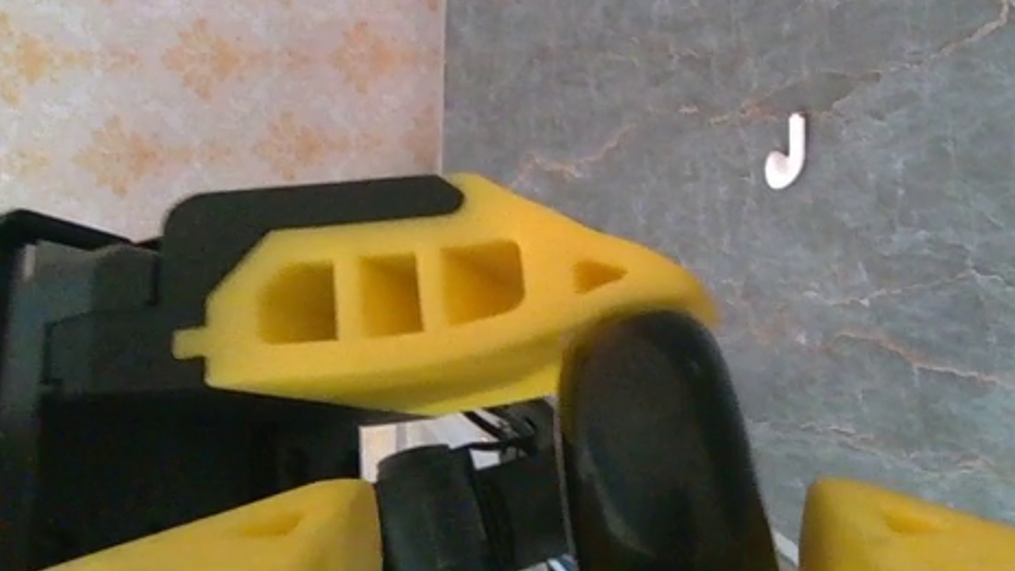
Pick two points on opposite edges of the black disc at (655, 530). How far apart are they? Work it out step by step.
Actual span ≈ 2.0 cm
Edge pixels: (575, 547), (763, 508)
Span in pixels = √((763 - 575)² + (547 - 508)²) = 192 px
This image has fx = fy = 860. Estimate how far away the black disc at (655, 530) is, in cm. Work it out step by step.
Depth = focal length × actual span / span in pixels = 860 × 2.0 / 192 = 9.0 cm
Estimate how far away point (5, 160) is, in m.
0.59
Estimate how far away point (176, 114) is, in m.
0.64
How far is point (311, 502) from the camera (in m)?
0.08
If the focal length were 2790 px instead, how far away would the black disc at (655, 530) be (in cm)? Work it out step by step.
Depth = focal length × actual span / span in pixels = 2790 × 2.0 / 192 = 29.1 cm
